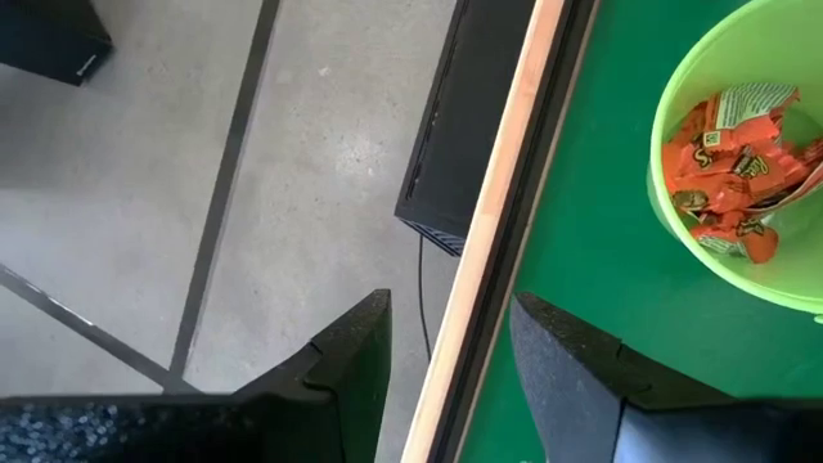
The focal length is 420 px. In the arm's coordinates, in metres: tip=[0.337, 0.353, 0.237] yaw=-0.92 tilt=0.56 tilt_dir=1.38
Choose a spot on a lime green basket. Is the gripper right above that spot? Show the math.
Lime green basket: pixel (761, 46)
Spot straight below the gripper: (543, 276)
Gap right in the picture ≈ 0.118 m
Gap up in the picture ≈ 0.122 m
Picture right, in the arm's axes = (cos(yaw), sin(yaw)) = (cos(-0.92), sin(-0.92)) = (0.606, -0.796)
Picture up, in the arm's axes = (-sin(yaw), cos(yaw)) = (0.796, 0.606)
Move = gap right * picture right + gap up * picture up = 0.118 * (0.606, -0.796) + 0.122 * (0.796, 0.606) = (0.169, -0.020) m
Goal = tip + move = (0.337, 0.353) + (0.169, -0.020) = (0.506, 0.333) m
Length of the move = sqrt(0.169^2 + (-0.020)^2) = 0.170 m
Lined up (within 0.02 m)? 0.170 >= 0.02, so no
